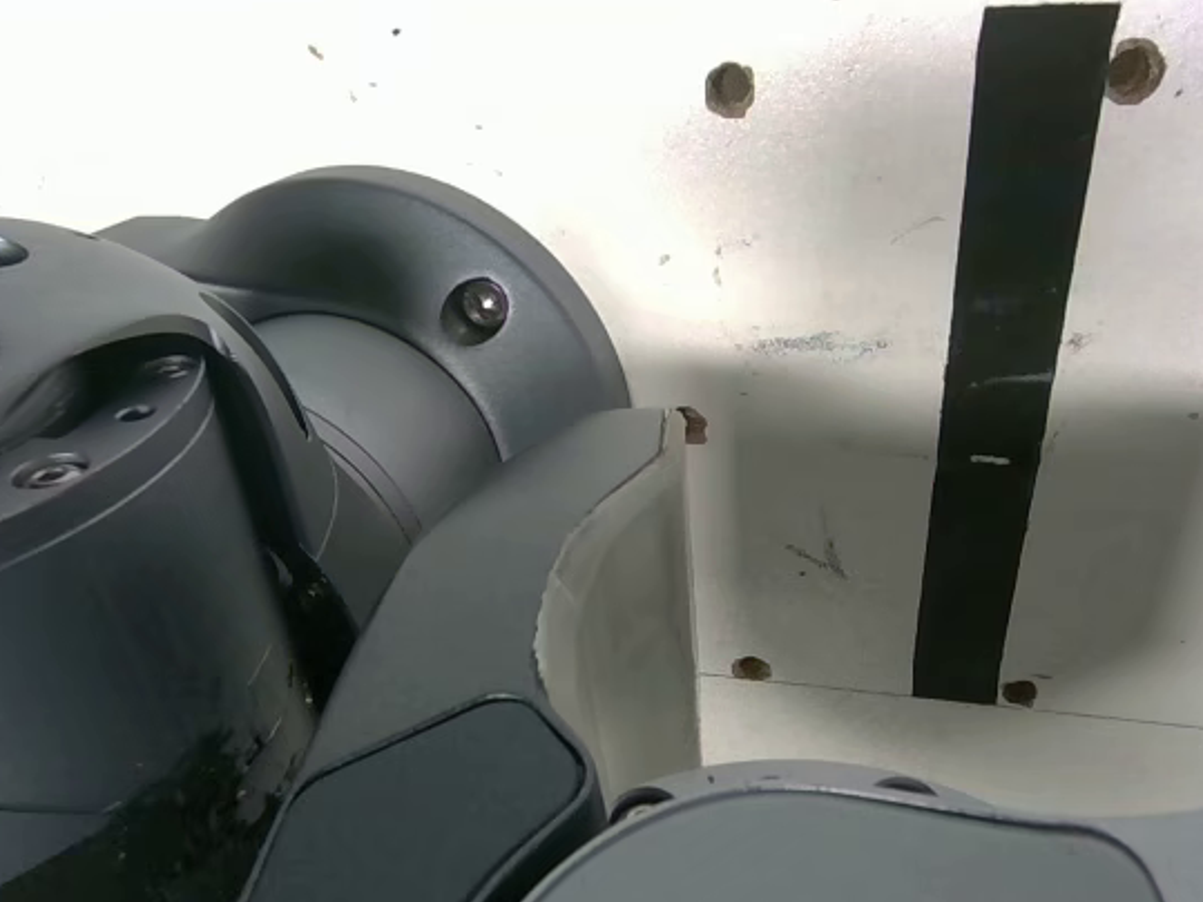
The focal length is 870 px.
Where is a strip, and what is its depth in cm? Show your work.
Location: (998, 365)
Opposite edges: (948, 339), (1056, 357)
Size in pixels = sqrt((1056 - 948)^2 + (357 - 339)^2) = 109 px
Real size ≈ 2.0 cm
Depth = focal length * real size / size in pixels = 870 * 2.0 / 109 = 16.0 cm
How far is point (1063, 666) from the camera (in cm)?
20.1
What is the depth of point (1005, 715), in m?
0.21
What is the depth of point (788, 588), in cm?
20.5
